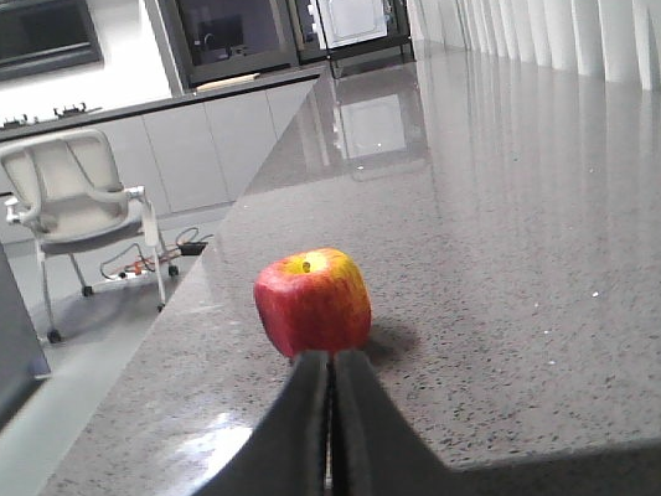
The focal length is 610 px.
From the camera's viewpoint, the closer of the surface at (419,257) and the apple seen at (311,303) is the apple seen at (311,303).
